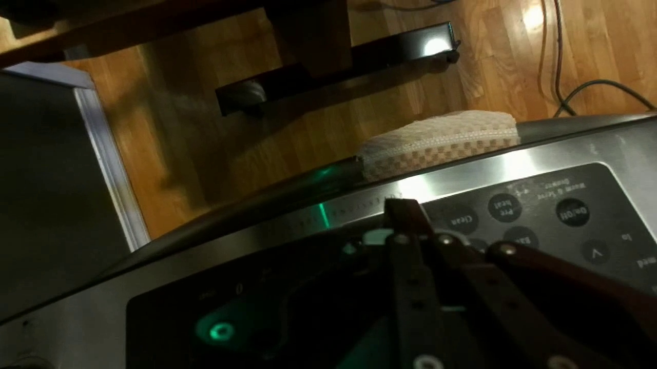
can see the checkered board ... no
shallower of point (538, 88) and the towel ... the towel
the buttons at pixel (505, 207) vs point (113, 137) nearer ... the buttons at pixel (505, 207)
